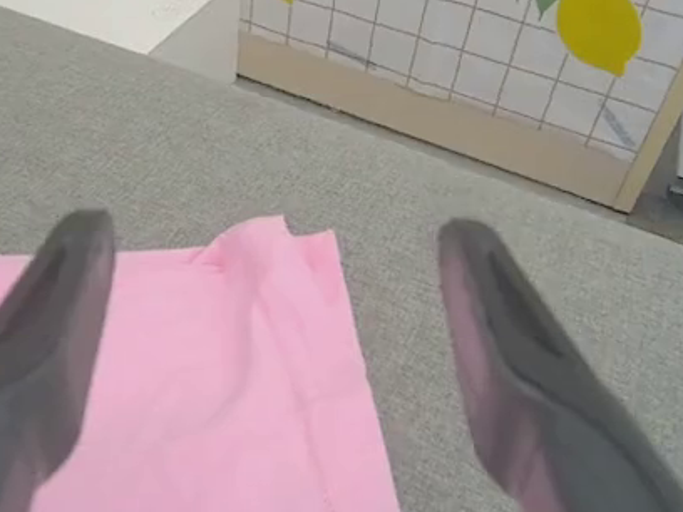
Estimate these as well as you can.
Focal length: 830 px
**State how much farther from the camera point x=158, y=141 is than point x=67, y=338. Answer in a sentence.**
I'd say 256mm.

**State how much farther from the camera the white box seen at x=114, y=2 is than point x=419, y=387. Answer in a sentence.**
I'd say 546mm.

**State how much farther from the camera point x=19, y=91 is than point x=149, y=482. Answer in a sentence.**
I'd say 136mm.

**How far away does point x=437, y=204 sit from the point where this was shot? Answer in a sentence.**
It's about 348mm away.

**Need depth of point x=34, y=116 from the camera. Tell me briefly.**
About 344mm.

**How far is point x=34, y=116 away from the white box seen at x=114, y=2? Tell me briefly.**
Somewhere around 532mm.

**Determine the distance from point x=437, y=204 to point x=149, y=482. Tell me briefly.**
Roughly 175mm.

